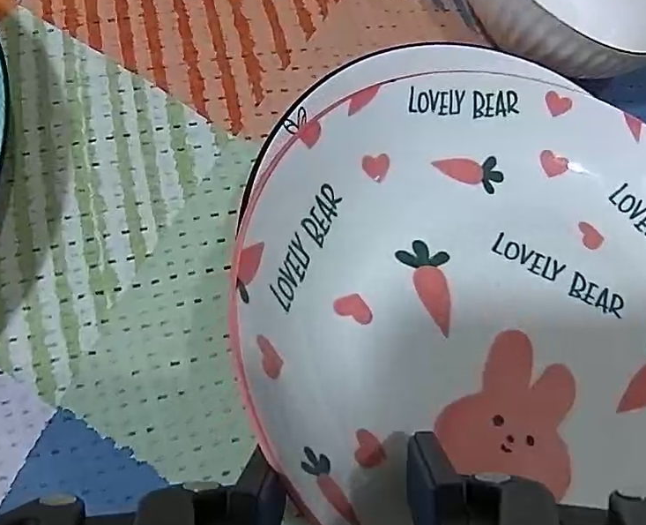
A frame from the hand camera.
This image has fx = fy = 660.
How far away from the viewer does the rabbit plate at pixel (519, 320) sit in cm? 19.9 cm
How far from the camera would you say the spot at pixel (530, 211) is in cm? 21.4 cm
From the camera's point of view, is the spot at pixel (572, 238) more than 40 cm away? No
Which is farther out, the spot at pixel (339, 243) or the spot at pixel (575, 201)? The spot at pixel (575, 201)
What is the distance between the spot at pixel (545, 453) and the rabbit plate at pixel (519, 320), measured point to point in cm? 4.2 cm
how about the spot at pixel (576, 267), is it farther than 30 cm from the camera No
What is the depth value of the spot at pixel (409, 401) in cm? 17.8 cm
